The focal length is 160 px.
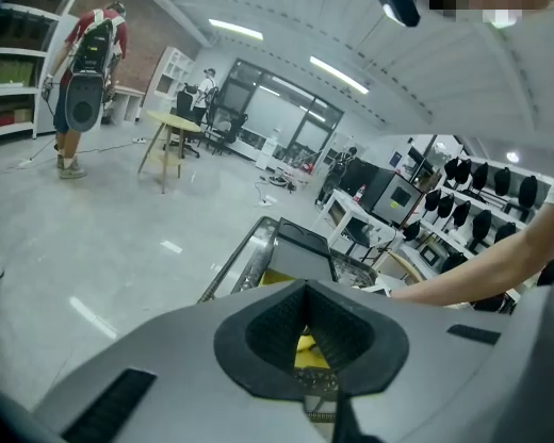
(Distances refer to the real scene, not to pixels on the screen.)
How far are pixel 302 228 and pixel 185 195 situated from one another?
5.214ft

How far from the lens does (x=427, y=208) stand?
4.114 feet

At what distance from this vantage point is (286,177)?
12.997 ft

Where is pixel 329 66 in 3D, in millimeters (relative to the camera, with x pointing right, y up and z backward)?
(794, 2583, -1867)

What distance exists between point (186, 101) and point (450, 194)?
3.865 meters

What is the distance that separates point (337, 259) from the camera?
68.3 centimetres

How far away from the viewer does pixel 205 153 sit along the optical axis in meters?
3.128

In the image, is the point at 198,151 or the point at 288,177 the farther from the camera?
the point at 288,177

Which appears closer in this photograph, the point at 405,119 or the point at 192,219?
the point at 192,219

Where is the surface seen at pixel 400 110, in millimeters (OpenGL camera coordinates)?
(2507, 2301, -2262)

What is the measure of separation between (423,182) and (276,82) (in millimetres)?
5794

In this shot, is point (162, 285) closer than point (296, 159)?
Yes

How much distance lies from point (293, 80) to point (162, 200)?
169.44 inches

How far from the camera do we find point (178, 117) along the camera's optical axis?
4.962 ft

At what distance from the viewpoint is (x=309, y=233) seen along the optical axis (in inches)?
23.16

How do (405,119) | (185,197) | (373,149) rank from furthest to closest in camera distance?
(373,149)
(405,119)
(185,197)

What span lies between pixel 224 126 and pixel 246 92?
1.481m

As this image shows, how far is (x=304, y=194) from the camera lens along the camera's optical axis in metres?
3.898

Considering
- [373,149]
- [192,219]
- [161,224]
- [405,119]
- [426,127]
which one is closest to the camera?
[161,224]

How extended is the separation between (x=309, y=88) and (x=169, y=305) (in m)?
4.962

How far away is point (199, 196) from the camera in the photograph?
1808mm

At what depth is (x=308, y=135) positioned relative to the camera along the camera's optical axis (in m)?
4.005

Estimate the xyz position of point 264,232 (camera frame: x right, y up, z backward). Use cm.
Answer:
(-4.7, -4.3, -62.0)
